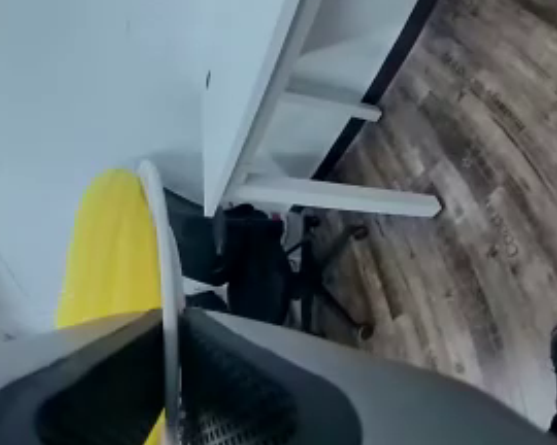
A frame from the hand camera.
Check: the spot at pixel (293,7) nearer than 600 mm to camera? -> Yep
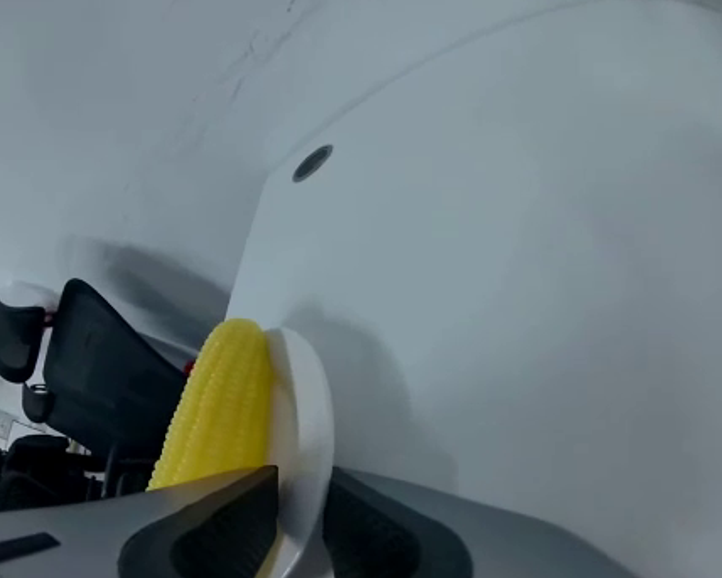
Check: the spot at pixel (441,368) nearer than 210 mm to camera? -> Yep
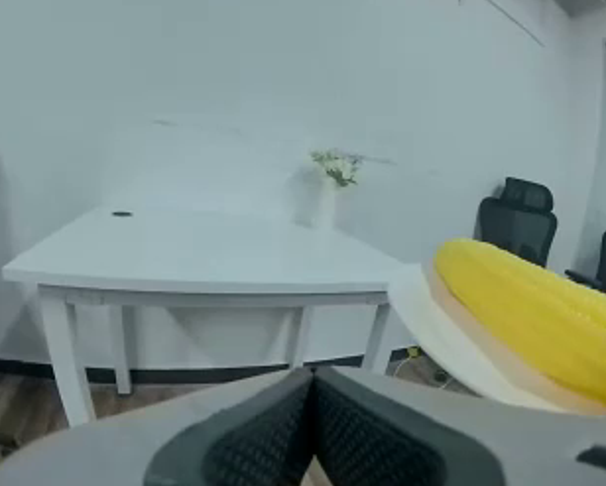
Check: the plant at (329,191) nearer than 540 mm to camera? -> Nope
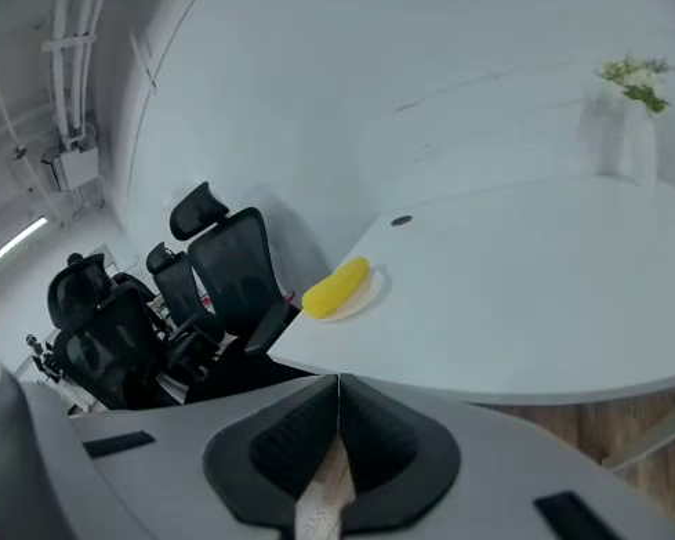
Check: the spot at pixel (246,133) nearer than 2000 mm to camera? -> Yep
